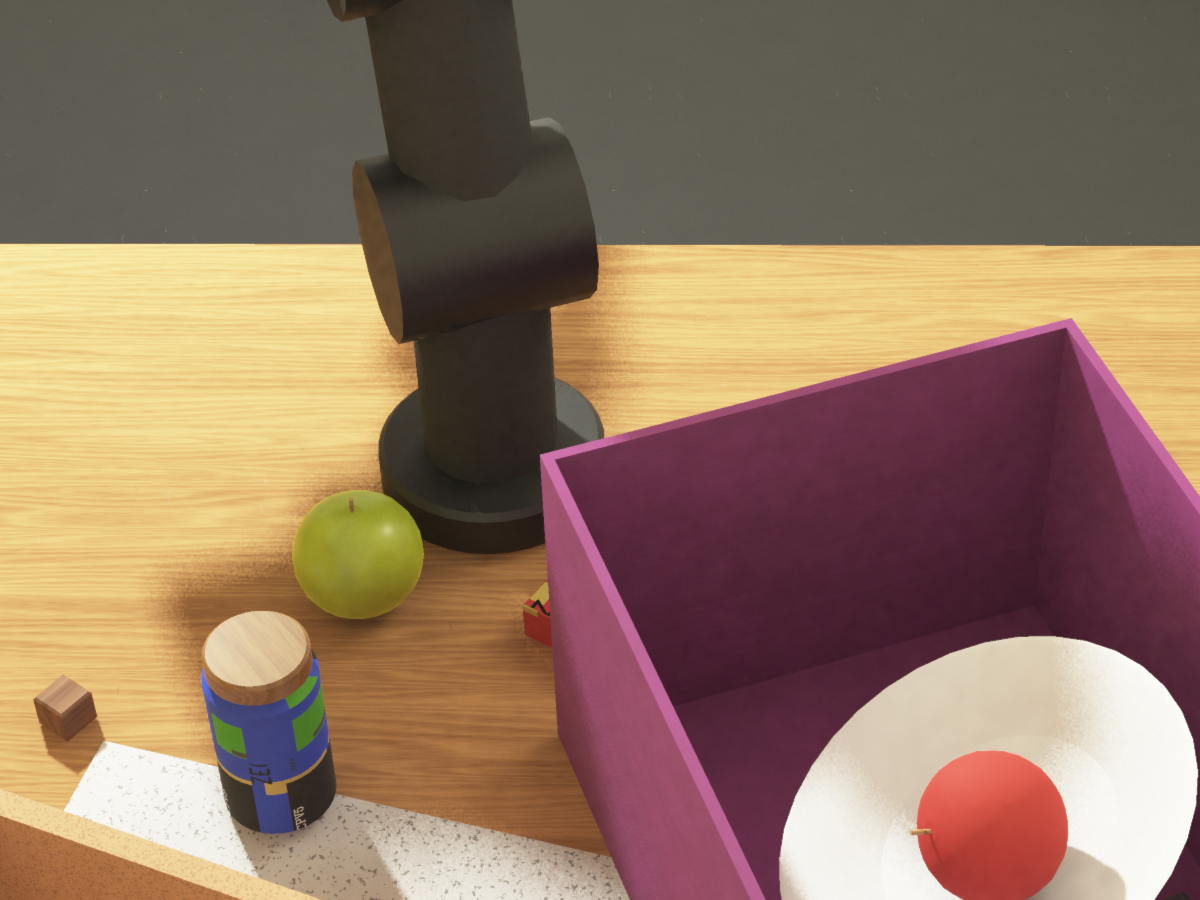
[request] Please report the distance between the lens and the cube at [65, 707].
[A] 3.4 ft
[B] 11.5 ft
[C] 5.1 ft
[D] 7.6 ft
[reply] C
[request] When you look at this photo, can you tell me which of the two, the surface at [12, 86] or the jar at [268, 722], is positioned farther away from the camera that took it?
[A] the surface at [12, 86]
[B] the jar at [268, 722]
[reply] A
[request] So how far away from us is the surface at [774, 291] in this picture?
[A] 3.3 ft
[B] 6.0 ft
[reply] B
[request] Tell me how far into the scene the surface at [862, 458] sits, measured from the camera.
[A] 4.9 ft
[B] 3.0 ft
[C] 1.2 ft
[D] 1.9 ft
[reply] A
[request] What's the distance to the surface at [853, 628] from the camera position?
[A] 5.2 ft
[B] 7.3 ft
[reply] A
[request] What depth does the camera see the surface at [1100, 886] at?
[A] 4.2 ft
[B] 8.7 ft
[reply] A
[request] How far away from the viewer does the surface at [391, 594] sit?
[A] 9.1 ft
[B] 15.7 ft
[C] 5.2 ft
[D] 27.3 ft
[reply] C
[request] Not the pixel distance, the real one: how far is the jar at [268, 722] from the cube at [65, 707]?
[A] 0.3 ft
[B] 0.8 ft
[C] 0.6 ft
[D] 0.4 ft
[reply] C
